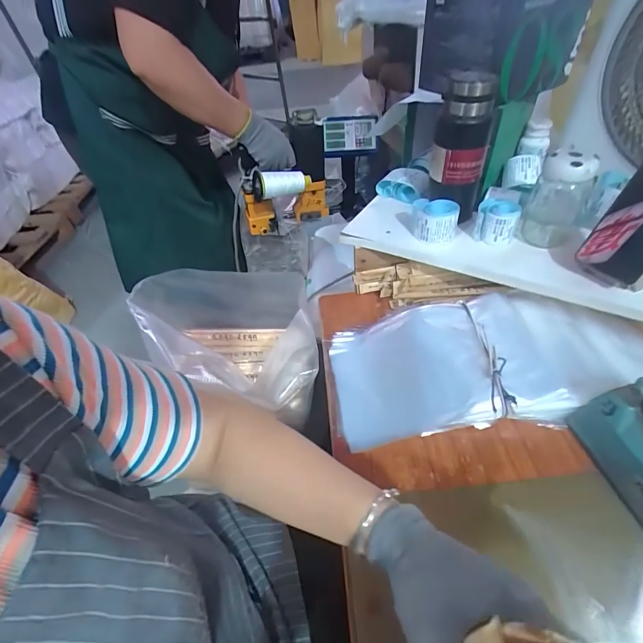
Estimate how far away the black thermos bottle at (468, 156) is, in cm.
58.0
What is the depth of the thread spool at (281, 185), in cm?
78.5
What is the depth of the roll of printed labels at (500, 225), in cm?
58.5
